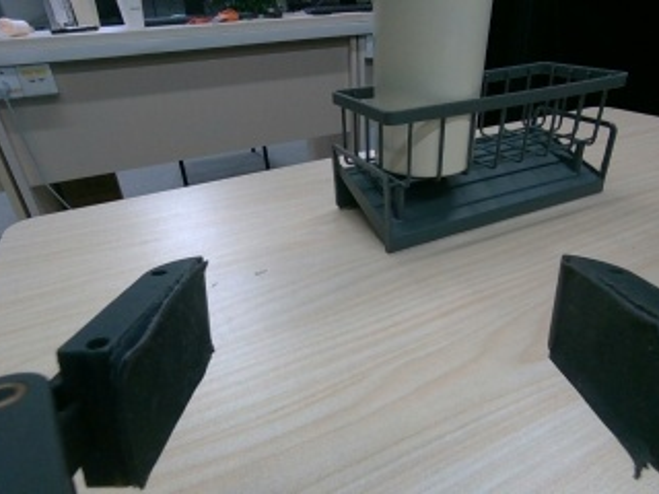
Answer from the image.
estimated 3D distance, the surface at column 443, row 309 to the surface at column 538, row 326 = 0.056 m
farther from lens, the surface at column 443, row 309 or the surface at column 587, row 299 = The surface at column 443, row 309
viewer distance to the surface at column 52, row 93 = 1.305 m
nearest pick (the surface at column 435, row 429, the surface at column 538, row 326) = The surface at column 435, row 429
